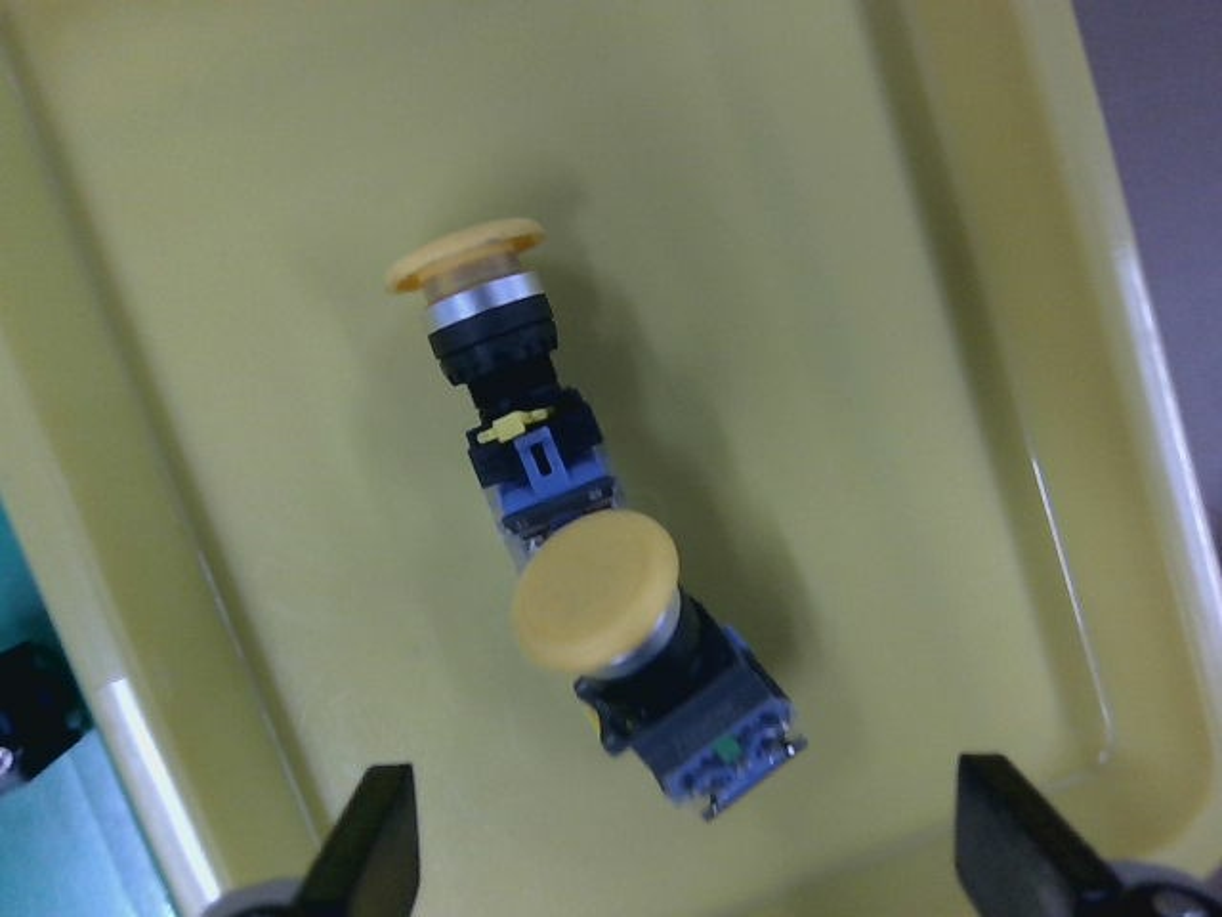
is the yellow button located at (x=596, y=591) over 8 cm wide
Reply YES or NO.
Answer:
NO
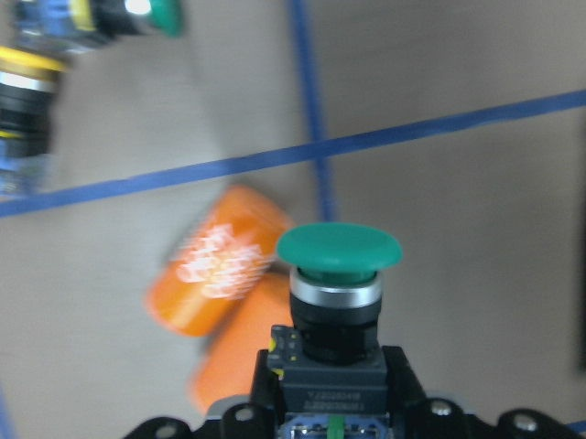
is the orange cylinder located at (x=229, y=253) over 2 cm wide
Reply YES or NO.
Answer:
YES
